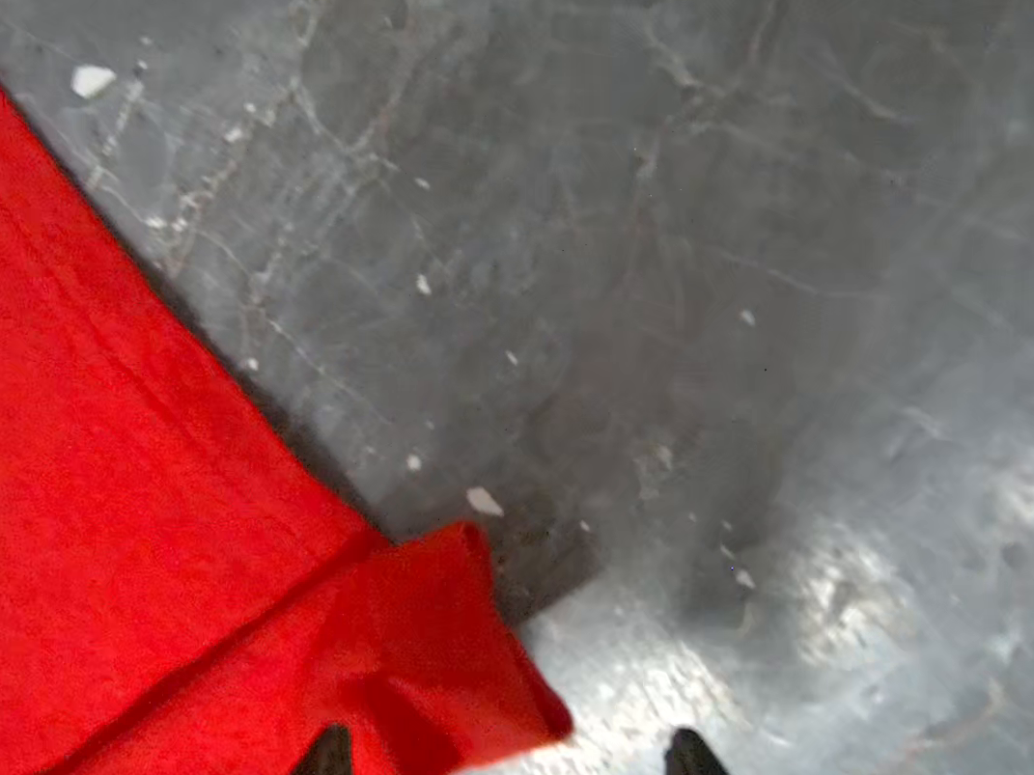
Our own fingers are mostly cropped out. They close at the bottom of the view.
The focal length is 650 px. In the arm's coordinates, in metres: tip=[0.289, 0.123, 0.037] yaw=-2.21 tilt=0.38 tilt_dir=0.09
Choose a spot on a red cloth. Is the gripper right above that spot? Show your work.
Red cloth: at (6, 608)
Where the gripper would land: (546, 645)
Error right in the picture: about -0.127 m
Error up in the picture: about -0.008 m (measured in the arm's xy plane; from this camera angle, the point appears above the landing spot)
Picture right, in the arm's axes = (cos(yaw), sin(yaw)) = (cos(-2.21), sin(-2.21)) = (-0.597, -0.803)
Picture up, in the arm's axes = (-sin(yaw), cos(yaw)) = (0.803, -0.597)
Move = error right * picture right + error up * picture up = -0.127 * (-0.597, -0.803) + (-0.008) * (0.803, -0.597) = (0.069, 0.107) m
New position = tip + move = (0.289, 0.123) + (0.069, 0.107) = (0.358, 0.230) m
Distance to move = sqrt(0.069^2 + 0.107^2) = 0.127 m
Lined up (within 0.02 m)? 0.127 >= 0.02, so no
